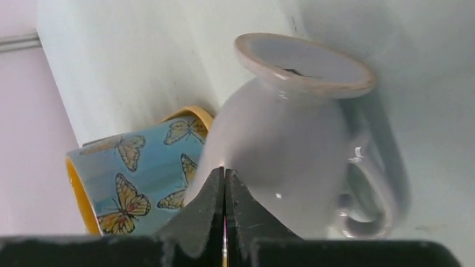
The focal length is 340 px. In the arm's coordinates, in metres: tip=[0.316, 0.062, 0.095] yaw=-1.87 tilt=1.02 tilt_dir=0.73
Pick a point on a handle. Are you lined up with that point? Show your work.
Handle: pixel (353, 228)
Going straight down, the gripper lands at: (342, 129)
Gap right in the picture: about 0.024 m
Gap up in the picture: about -0.048 m
Picture right, in the arm's axes = (cos(yaw), sin(yaw)) = (cos(-1.87), sin(-1.87)) = (-0.295, -0.956)
Picture up, in the arm's axes = (-sin(yaw), cos(yaw)) = (0.956, -0.295)
Move = gap right * picture right + gap up * picture up = 0.024 * (-0.295, -0.956) + (-0.048) * (0.956, -0.295) = (-0.053, -0.009) m
Goal = tip + move = (0.316, 0.062) + (-0.053, -0.009) = (0.263, 0.053) m
Length of the move = sqrt((-0.053)^2 + (-0.009)^2) = 0.054 m
Lined up (within 0.02 m)? 0.054 >= 0.02, so no
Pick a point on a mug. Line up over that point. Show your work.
Mug: pixel (130, 179)
Going straight down, the gripper lands at: (342, 129)
Gap right in the picture: about -0.106 m
Gap up in the picture: about -0.054 m
Picture right, in the arm's axes = (cos(yaw), sin(yaw)) = (cos(-1.87), sin(-1.87)) = (-0.295, -0.956)
Picture up, in the arm's axes = (-sin(yaw), cos(yaw)) = (0.956, -0.295)
Move = gap right * picture right + gap up * picture up = -0.106 * (-0.295, -0.956) + (-0.054) * (0.956, -0.295) = (-0.020, 0.117) m
Goal = tip + move = (0.316, 0.062) + (-0.020, 0.117) = (0.296, 0.179) m
Length of the move = sqrt((-0.020)^2 + 0.117^2) = 0.119 m
Lined up to begin with (within 0.02 m)? 0.119 >= 0.02, so no
